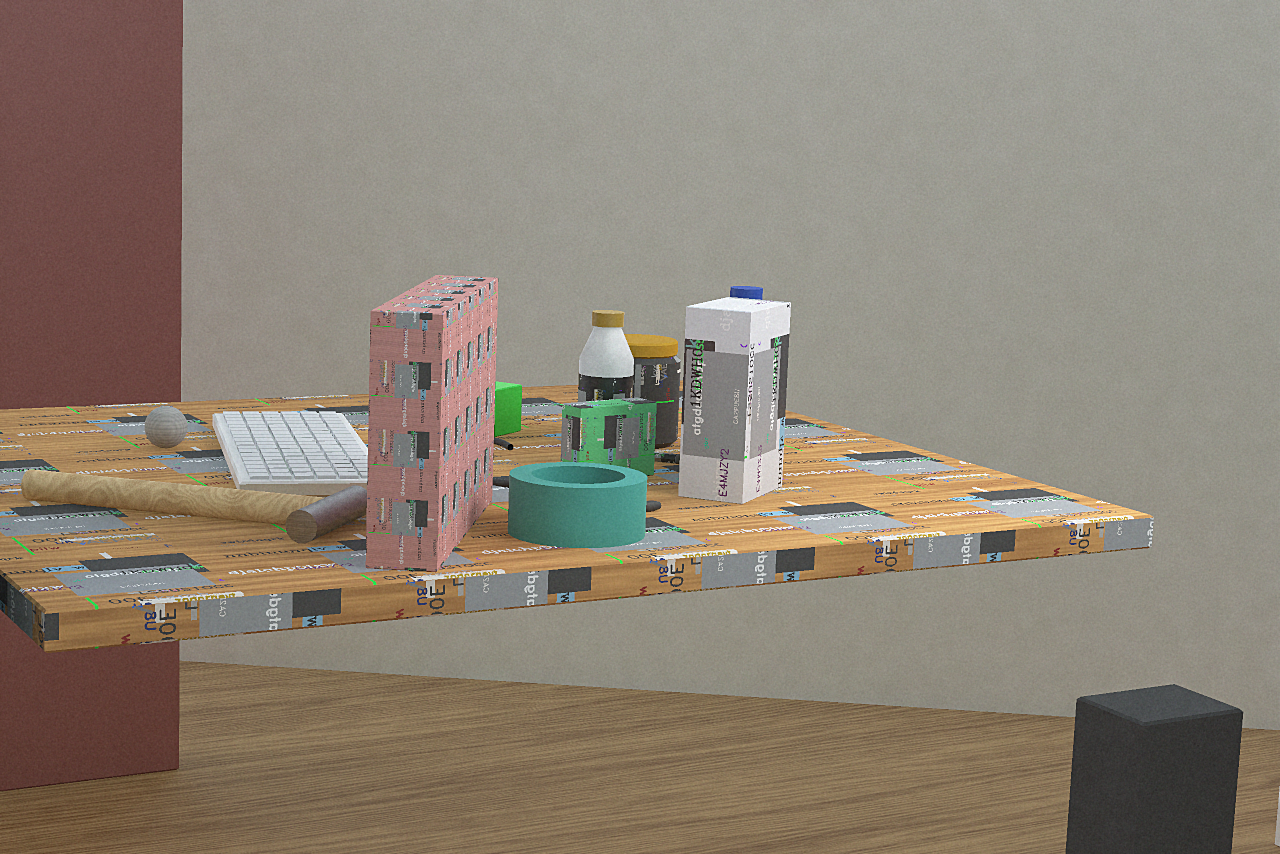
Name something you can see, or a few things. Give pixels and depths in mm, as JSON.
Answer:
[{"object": "ball", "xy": [165, 427], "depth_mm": 2126}, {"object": "keyboard", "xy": [292, 451], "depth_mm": 2062}]

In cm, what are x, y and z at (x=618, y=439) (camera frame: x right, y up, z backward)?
(-2.0, -1.1, -207.4)

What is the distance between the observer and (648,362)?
2221 mm

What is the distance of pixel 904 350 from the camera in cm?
443.8

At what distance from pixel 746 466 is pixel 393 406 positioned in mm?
419

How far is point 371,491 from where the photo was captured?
1.684 m

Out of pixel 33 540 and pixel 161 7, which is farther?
pixel 161 7

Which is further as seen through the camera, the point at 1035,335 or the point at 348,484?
the point at 1035,335

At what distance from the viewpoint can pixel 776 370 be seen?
2.029 m

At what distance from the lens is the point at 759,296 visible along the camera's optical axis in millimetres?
2093

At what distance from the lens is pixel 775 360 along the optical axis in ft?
6.642

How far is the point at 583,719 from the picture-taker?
4.380m

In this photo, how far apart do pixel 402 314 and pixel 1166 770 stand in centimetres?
168.4

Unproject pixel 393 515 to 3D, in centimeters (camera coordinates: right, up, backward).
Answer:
(-18.2, -6.5, -168.5)

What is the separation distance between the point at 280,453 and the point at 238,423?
148mm

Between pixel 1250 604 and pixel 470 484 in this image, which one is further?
pixel 1250 604

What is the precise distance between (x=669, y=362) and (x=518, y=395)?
170 millimetres

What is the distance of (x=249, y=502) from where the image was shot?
1.824 meters
